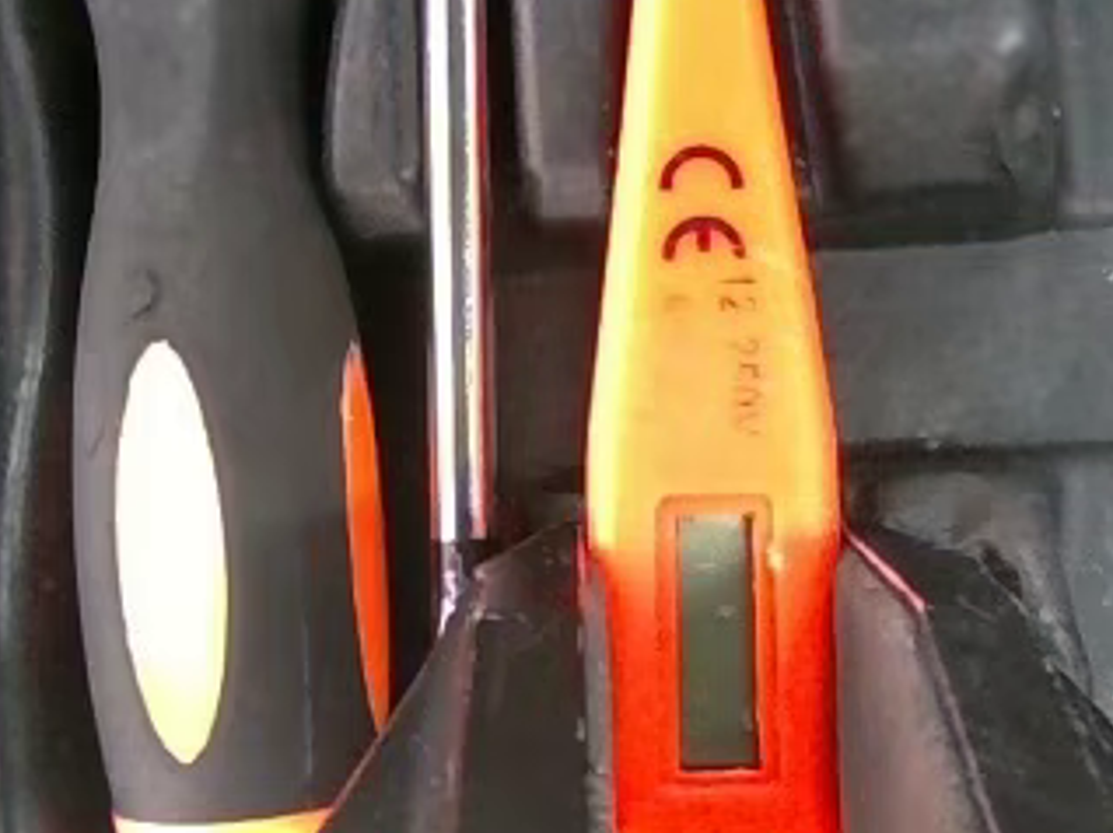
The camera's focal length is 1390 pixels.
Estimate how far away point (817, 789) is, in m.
0.091
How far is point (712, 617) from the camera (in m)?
0.091
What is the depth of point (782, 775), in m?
0.091
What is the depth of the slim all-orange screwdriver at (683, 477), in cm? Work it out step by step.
Actual span ~ 1.7 cm
Edges: (591, 479), (839, 474)
Span in the image = sqrt((839 - 591)**2 + (479 - 474)**2) = 248 px
Distance from the camera = focal length * actual span / span in the image = 1390 * 1.7 / 248 = 9.5 cm
